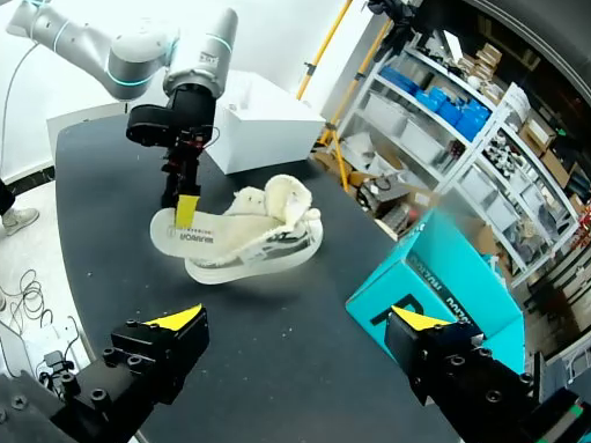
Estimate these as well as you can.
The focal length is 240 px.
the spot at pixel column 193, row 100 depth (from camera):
27.0 centimetres.
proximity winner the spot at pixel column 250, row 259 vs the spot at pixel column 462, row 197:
The spot at pixel column 250, row 259.
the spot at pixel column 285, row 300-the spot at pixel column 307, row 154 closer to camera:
The spot at pixel column 285, row 300.
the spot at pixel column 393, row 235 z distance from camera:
160.0 centimetres.
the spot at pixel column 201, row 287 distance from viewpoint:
33.9 centimetres.
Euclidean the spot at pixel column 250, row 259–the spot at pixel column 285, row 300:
9.9 centimetres.
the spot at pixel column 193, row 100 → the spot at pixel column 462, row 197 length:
219.5 centimetres.
